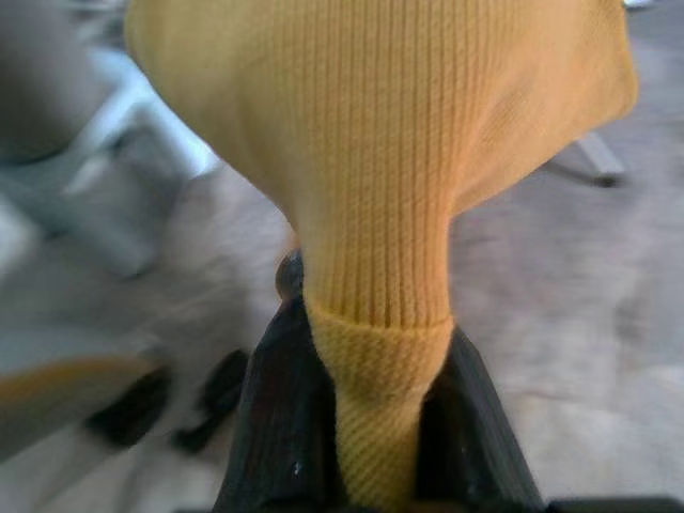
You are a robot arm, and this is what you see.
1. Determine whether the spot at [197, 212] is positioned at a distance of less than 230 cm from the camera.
yes
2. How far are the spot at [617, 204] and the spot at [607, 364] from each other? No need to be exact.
~33 cm
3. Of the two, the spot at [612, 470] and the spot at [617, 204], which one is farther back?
the spot at [617, 204]
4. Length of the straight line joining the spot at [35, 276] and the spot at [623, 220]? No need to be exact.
~119 cm
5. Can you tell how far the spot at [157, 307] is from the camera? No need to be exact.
~84 cm
